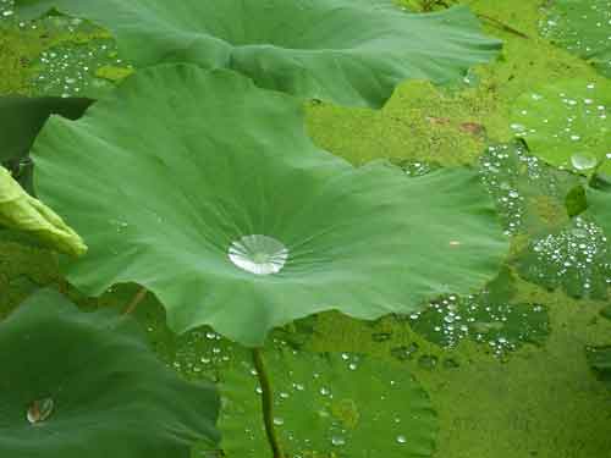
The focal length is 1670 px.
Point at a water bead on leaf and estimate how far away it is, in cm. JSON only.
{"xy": [258, 254], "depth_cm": 158.5}
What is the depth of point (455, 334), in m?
1.962
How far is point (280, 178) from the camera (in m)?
1.655
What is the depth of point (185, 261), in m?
1.485
